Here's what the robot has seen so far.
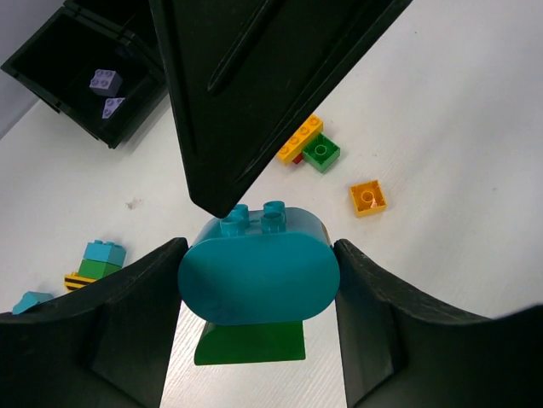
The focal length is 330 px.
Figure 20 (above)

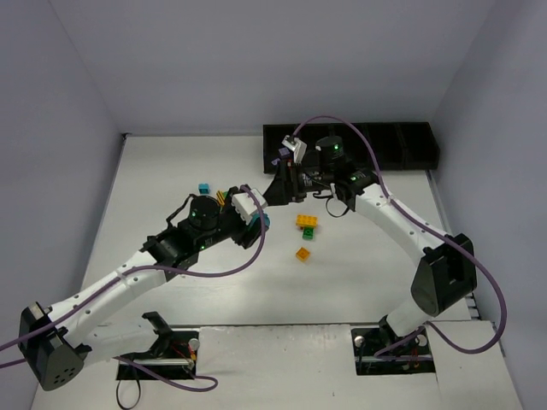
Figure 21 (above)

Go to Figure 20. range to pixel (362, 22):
0.077 metres
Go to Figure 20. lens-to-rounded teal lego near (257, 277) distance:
0.123 metres
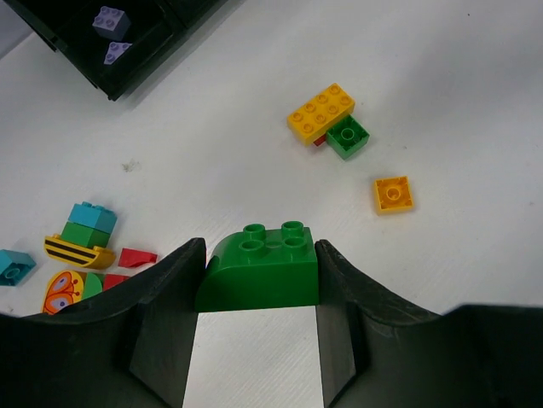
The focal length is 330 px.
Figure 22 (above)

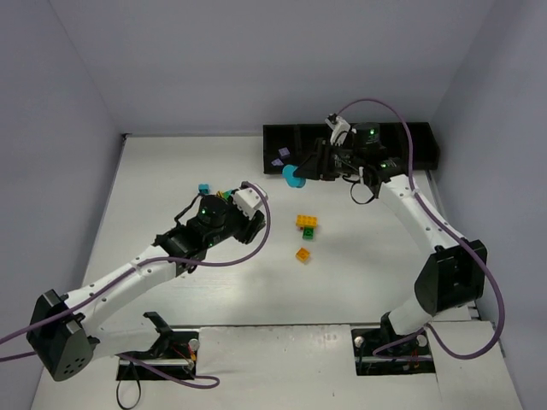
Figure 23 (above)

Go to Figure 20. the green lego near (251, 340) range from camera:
0.133 metres
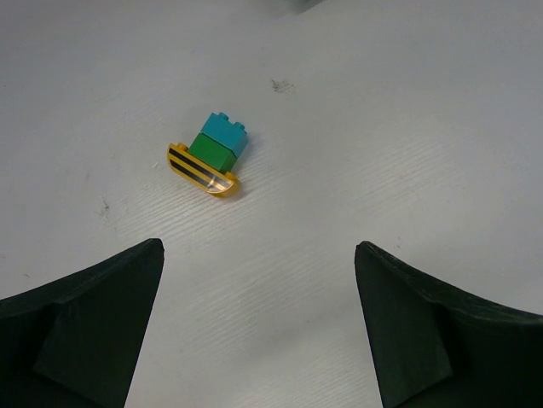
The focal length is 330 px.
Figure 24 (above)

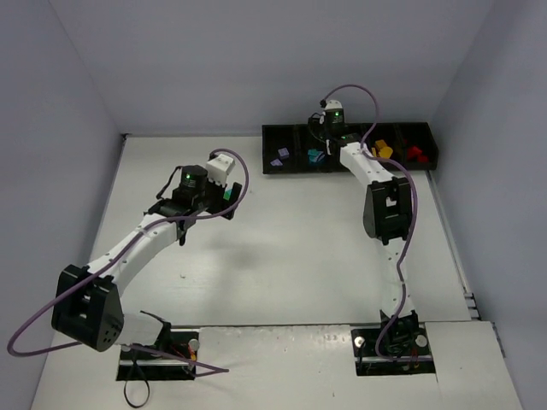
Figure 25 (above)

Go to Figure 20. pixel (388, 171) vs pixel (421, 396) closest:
Pixel (421, 396)
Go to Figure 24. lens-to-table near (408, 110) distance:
0.298 metres
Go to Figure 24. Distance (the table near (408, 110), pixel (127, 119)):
0.257 metres
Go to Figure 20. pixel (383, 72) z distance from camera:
0.427 metres
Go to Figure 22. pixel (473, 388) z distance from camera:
0.037 metres
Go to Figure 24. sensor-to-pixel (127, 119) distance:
0.309 metres
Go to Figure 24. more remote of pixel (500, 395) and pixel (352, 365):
Pixel (352, 365)
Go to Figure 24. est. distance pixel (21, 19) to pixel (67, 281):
0.359 metres
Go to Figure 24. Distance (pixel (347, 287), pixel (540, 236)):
0.170 metres
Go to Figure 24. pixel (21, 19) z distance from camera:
0.324 metres
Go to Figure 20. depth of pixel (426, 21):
0.443 metres
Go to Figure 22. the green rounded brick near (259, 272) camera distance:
0.118 metres
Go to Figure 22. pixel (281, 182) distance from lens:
0.354 metres
